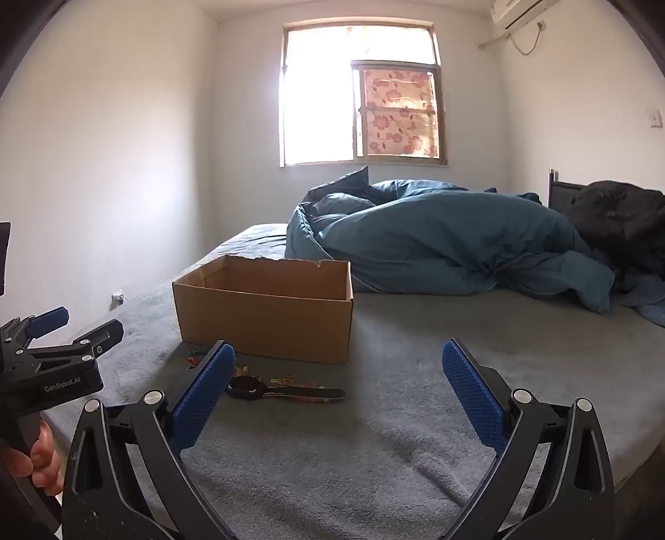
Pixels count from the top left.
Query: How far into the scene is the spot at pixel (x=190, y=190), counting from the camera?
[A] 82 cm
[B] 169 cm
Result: B
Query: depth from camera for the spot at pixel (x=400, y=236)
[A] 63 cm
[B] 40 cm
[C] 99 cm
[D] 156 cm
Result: A
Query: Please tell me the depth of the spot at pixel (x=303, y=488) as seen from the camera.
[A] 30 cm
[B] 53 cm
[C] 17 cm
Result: C
